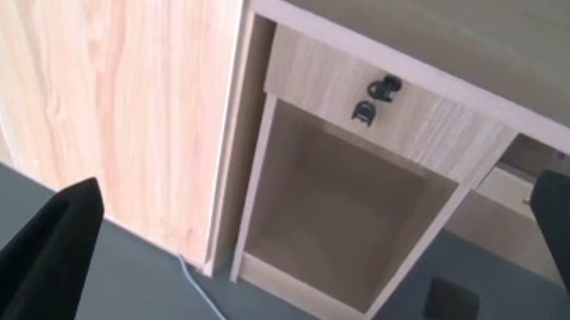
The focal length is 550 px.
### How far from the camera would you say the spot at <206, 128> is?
About 30.0in

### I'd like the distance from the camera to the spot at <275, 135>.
About 31.6in

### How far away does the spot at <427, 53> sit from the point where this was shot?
About 22.8in

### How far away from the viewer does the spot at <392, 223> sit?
About 44.1in

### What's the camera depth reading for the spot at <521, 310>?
About 46.5in

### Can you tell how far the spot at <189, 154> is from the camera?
About 32.1in

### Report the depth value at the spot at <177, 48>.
About 27.0in

